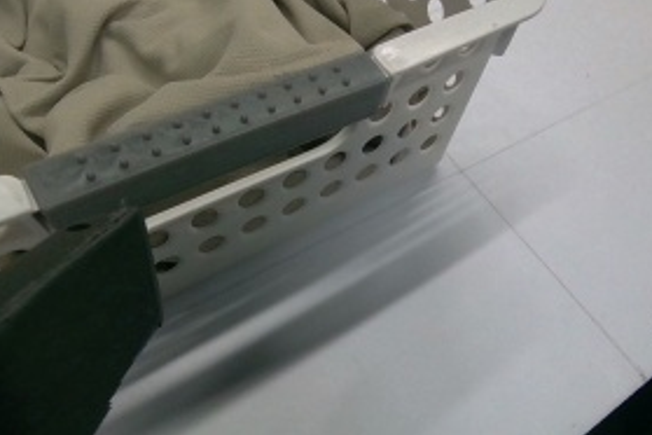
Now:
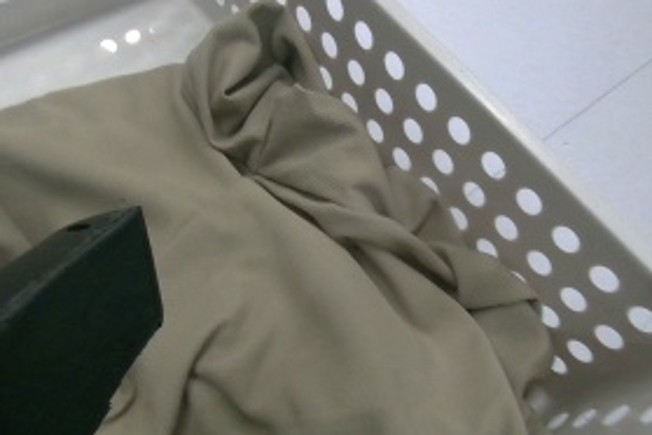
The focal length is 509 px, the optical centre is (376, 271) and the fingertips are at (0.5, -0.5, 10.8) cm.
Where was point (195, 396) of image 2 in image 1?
[106, 48]
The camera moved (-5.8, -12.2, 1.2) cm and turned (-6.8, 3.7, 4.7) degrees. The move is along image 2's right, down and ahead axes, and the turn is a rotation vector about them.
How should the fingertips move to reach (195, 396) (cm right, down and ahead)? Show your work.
Match in image 1: (106, 48)
Lens distortion: small
Without the rotation = (106, 48) rotated by (6.8, -3.7, -4.7) degrees = (22, -12)
Shift in y = -12 - 396 = -408 px
Pixels from centre = -12 - 271 = -283 px
Depth = (focal length * move down - pixels from centre * move ahead) / shift = (509 * (-12.2) - (-283) * 1.2) / (-408) = (-6209.8 - (-339.6)) / (-408) = -5870.2 / (-408) = 14.4 cm
Right of the camera = (x - centre x) * depth / focal length = (195 - 376) * 14.4 / 509 = -5.1 cm
Down from the camera = (y - centre y) * depth / focal length = (396 - 271) * 14.4 / 509 = 3.5 cm
From the fingertips = (right, down, depth) - fingertips = (-5.1, 3.5, 14.4) - (0.5, -0.5, 10.8) = (-5.6, 4.0, 3.6) cm
Between the fingers? no
